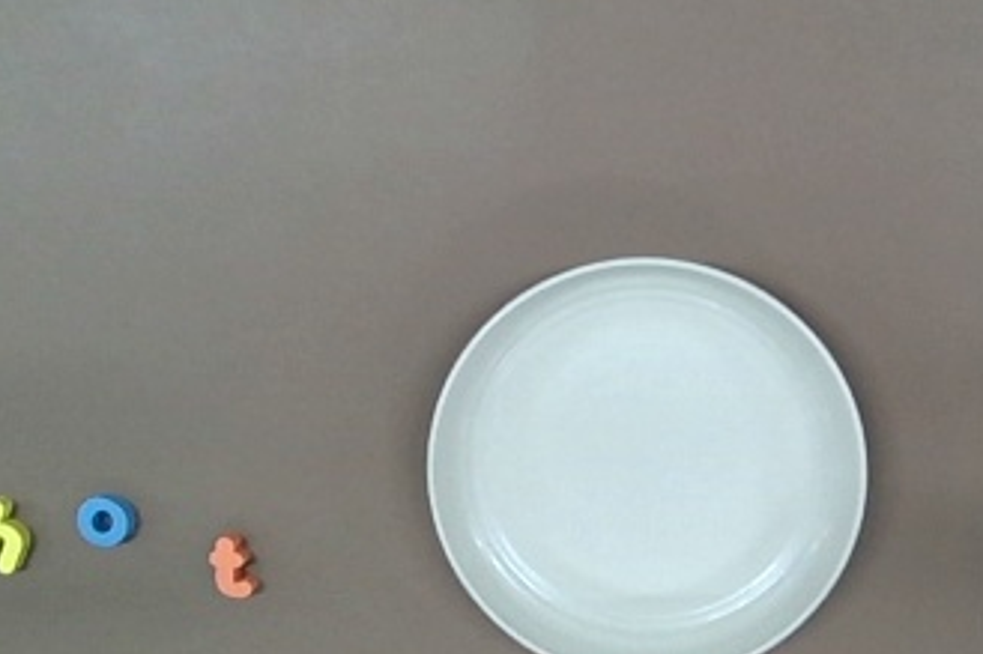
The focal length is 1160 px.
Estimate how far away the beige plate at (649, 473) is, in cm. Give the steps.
Actual size ≈ 19.9 cm
Opposite edges: (428, 470), (867, 470)
Apparent size = 867 − 428 = 439 px
Depth = focal length × actual size ÷ apparent size = 1160 × 19.9 ÷ 439 = 52.6 cm
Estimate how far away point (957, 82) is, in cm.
51.1
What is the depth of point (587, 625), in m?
0.547
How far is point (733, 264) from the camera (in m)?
0.528
